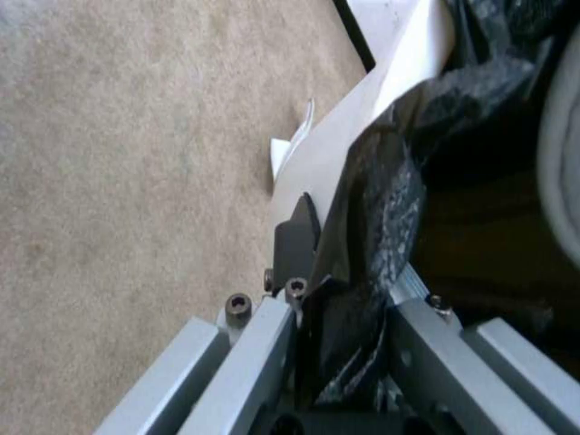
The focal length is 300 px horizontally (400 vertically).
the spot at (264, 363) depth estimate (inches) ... 3.0
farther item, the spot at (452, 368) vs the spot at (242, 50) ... spot at (242, 50)
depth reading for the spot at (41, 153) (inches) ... 13.1
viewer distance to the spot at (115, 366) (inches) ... 13.7
